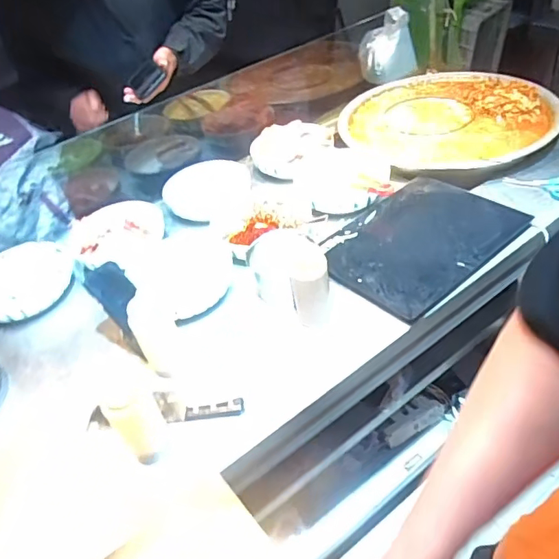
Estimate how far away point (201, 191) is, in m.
1.298
